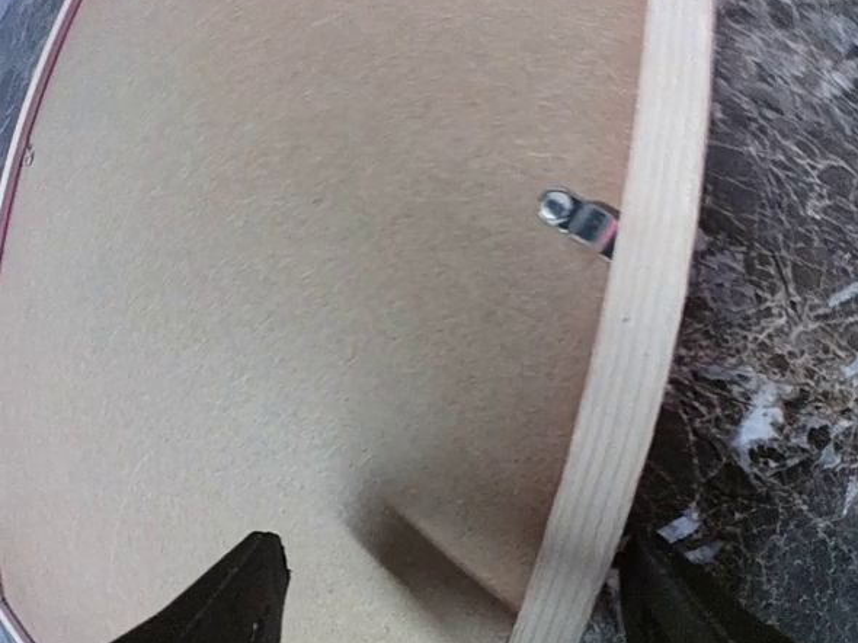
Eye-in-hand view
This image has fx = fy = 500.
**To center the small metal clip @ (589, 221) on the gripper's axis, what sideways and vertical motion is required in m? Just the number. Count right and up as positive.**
[+0.027, +0.062]

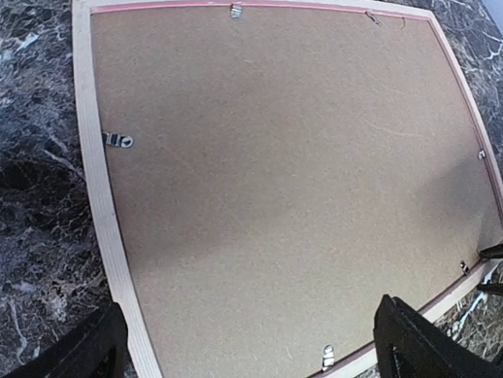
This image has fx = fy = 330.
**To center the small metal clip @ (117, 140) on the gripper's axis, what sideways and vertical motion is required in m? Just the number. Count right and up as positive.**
[-0.089, +0.003]

